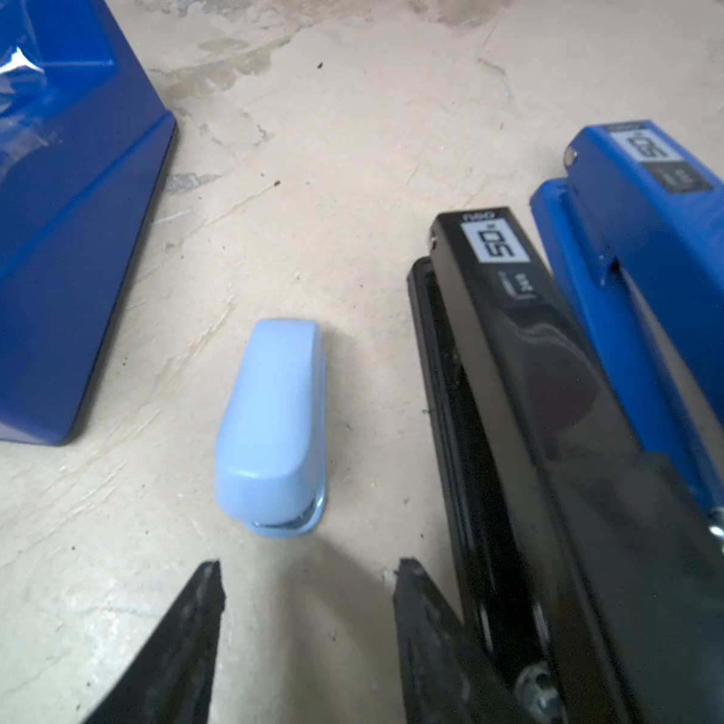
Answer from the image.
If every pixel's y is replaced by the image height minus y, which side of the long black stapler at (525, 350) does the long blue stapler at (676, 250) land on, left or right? Right
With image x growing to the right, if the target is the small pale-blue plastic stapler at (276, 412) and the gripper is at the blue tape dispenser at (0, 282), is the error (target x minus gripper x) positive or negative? Positive
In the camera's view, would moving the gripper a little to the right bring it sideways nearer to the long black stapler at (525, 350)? Yes
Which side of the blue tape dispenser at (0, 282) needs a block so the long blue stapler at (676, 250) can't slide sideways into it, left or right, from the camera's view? Right
